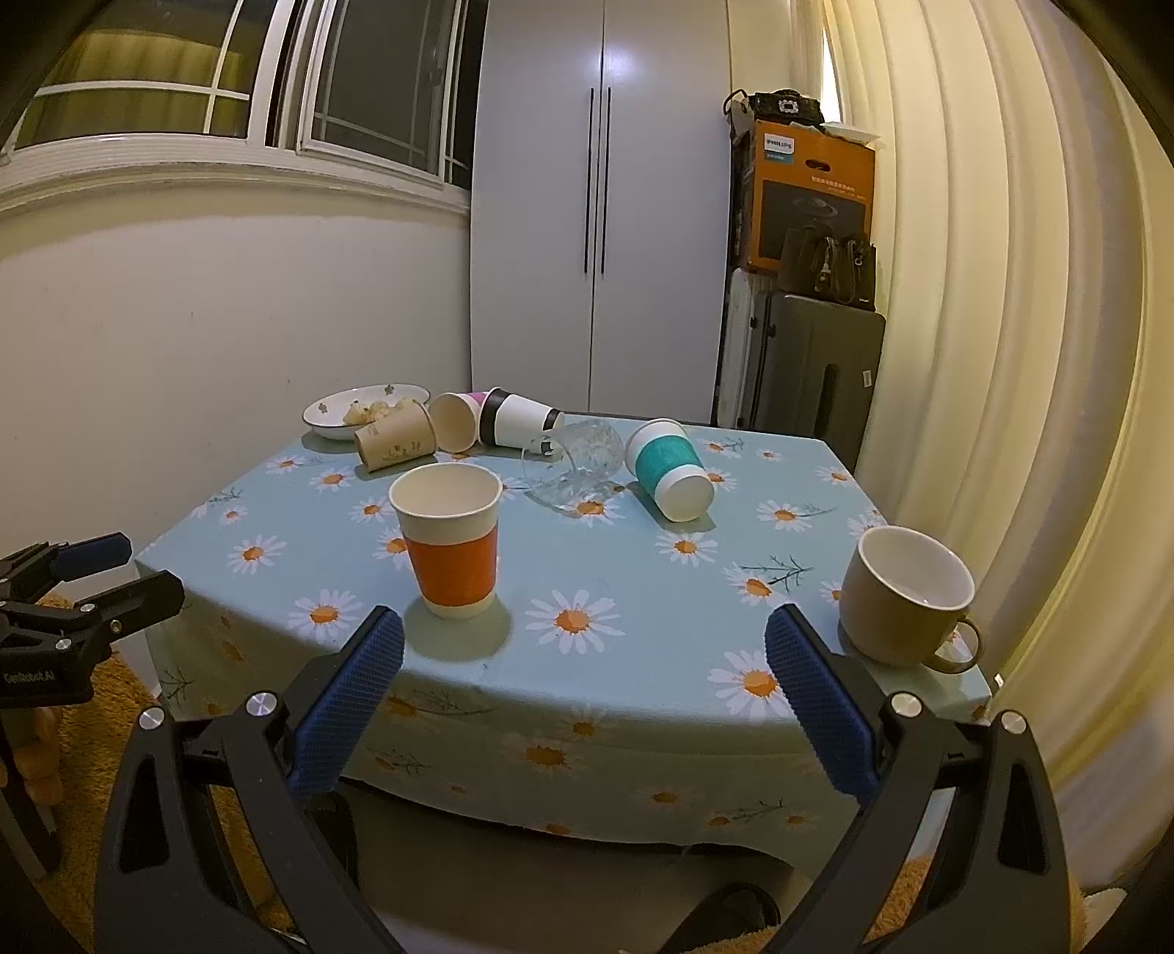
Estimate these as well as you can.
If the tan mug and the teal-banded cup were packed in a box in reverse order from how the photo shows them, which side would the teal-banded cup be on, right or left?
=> right
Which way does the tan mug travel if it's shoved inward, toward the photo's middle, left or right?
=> left
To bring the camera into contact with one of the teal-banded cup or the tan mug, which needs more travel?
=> the teal-banded cup
